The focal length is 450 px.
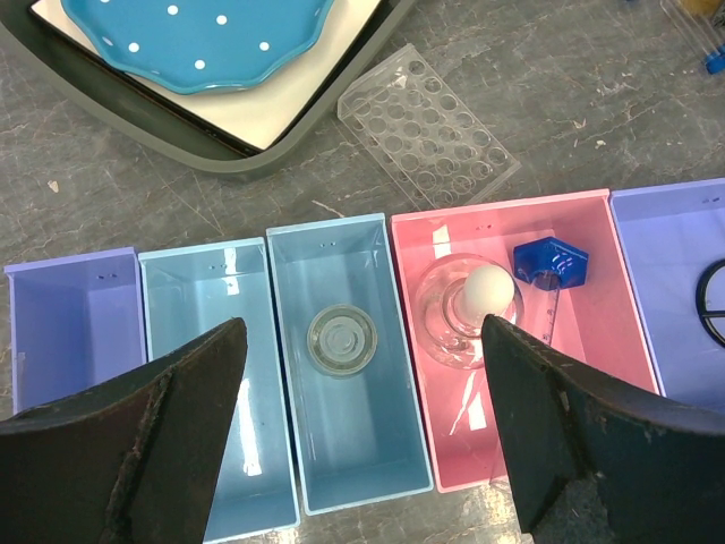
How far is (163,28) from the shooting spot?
1.048 ft

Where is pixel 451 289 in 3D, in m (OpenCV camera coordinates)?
(0.052, 0.010, 0.282)

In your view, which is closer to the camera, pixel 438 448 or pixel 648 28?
pixel 438 448

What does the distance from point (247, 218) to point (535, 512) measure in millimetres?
297

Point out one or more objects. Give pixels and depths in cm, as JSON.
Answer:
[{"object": "blue bin", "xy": [341, 453], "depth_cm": 31.8}]

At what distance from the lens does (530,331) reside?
1.132ft

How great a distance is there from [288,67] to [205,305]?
0.625 feet

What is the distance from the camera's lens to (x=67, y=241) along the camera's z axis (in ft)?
1.10

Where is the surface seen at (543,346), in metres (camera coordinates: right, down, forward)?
(0.045, 0.019, 0.114)

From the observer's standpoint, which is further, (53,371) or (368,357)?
(53,371)

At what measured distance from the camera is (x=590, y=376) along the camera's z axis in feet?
0.30

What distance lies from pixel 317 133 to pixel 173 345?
0.20m

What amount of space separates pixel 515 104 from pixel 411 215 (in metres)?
0.19

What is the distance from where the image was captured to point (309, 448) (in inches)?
12.34

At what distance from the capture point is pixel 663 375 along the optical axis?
34.7 cm

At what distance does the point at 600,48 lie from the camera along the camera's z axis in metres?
0.41

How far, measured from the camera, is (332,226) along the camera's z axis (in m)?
0.28

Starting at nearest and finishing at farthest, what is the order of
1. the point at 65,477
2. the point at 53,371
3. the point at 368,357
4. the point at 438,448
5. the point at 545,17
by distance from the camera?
the point at 65,477, the point at 368,357, the point at 53,371, the point at 438,448, the point at 545,17
